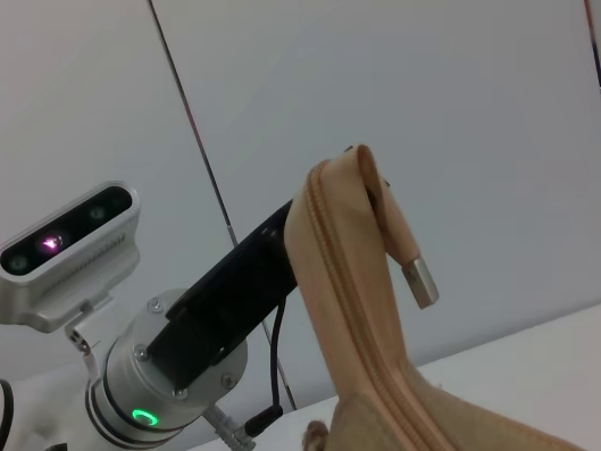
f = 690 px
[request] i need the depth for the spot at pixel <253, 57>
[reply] About 64.0 cm
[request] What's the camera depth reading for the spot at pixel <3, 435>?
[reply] About 36.1 cm
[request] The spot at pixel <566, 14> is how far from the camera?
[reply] About 66.0 cm
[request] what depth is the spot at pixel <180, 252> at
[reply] About 68.4 cm
